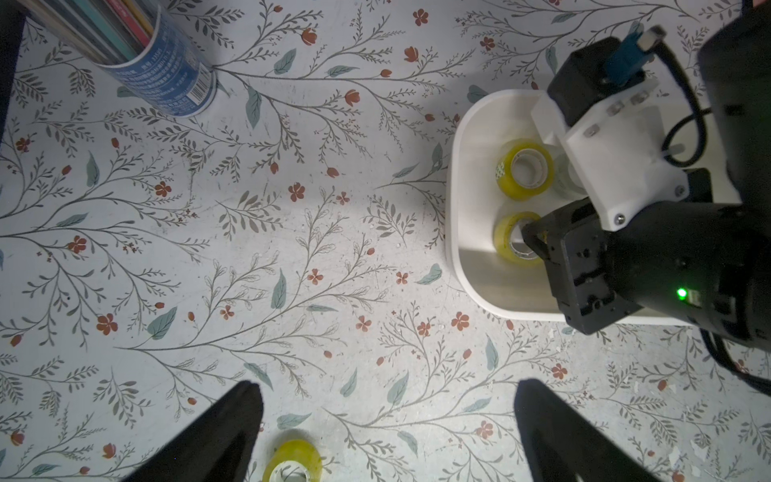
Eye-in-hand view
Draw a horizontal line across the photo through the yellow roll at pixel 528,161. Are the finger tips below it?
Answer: yes
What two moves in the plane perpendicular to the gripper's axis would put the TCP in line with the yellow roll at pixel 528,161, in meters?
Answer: right: 0.138, up: 0.034
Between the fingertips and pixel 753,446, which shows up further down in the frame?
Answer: pixel 753,446
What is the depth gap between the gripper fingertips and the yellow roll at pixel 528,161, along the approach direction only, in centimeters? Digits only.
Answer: 20.1
